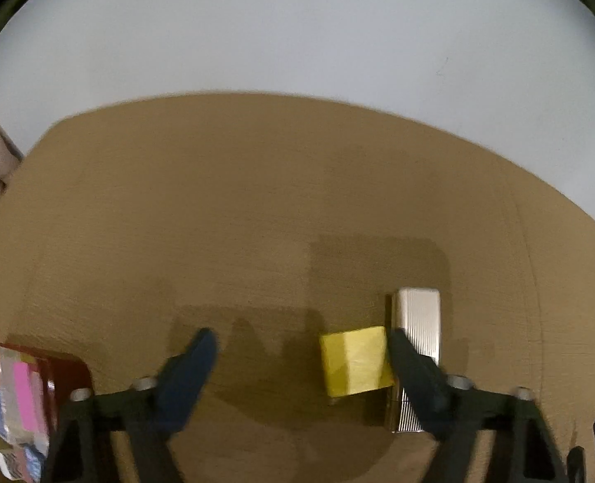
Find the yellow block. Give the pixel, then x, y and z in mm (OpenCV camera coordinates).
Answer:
[354,360], at (28, 58, 113)

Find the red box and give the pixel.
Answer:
(19,399)

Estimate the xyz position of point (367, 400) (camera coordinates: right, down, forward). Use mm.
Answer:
(42, 96, 128)

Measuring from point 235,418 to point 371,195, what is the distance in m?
0.187

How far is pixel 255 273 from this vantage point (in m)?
0.162

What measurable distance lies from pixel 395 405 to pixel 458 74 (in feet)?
1.054

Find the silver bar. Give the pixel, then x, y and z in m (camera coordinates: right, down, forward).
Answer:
(418,320), at (0.071, 0.046, 0.132)

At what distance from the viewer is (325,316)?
0.151 m

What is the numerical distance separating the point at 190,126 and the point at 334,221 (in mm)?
183

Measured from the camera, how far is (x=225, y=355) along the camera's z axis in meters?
0.138

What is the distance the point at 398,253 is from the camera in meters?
0.174

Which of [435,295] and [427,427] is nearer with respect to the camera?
[427,427]

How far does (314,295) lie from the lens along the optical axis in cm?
15.7

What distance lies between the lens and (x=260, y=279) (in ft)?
0.526

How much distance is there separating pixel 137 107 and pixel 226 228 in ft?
0.836

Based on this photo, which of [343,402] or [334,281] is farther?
[334,281]

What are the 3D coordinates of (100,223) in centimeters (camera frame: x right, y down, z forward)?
(-17.8, -2.1, 17.9)

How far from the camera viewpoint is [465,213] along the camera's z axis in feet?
0.646

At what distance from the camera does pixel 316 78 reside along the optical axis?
0.828 ft

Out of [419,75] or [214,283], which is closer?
[214,283]
